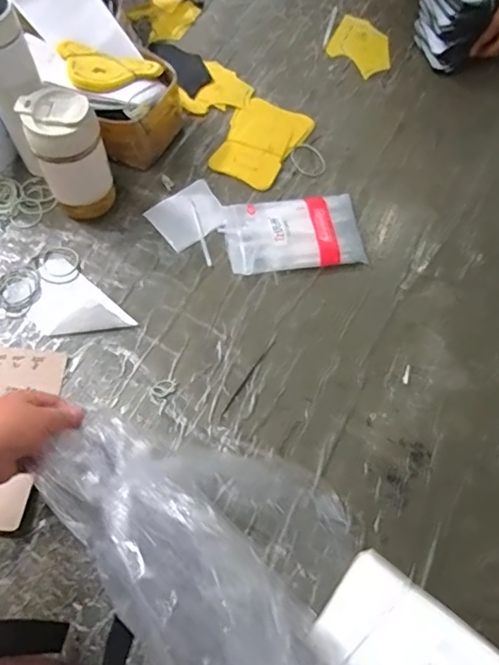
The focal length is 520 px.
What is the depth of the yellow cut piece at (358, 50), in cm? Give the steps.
Endpoints: (334, 32), (390, 68)
Physical size ≈ 11.2 cm
Size in the image = √((390 - 334)² + (68 - 32)²) = 67 px
Distance = focal length · physical size / size in the image = 520 · 11.2 / 67 = 86.9 cm
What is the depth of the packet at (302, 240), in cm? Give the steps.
Endpoints: (225, 241), (357, 226)
Physical size ≈ 17.8 cm
Size in the image = √((357 - 225)² + (241 - 226)²) = 133 px
Distance = focal length · physical size / size in the image = 520 · 17.8 / 133 = 69.6 cm
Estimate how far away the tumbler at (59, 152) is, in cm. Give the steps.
Endpoints: (43, 86), (101, 216)
Physical size ≈ 17.9 cm
Size in the image = √((101 - 43)² + (216 - 86)²) = 142 px
Distance = focal length · physical size / size in the image = 520 · 17.9 / 142 = 65.5 cm
